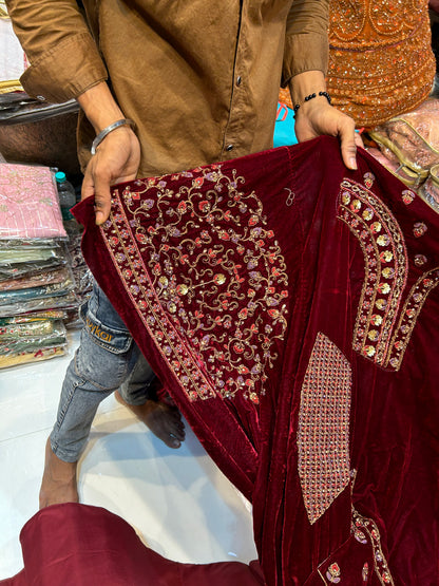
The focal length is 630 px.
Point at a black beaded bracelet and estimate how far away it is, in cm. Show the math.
Pixel: (311, 97)
Endpoints: (293, 108), (327, 93)
Apparent size = √((327 − 293)² + (108 − 93)²) = 37 px
Real size ≈ 6.3 cm
Distance from the camera = focal length × real size ÷ apparent size = 630 × 6.3 ÷ 37 = 107.3 cm
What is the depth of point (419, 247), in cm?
103.9
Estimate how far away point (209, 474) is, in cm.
135.1
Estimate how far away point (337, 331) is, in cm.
98.4
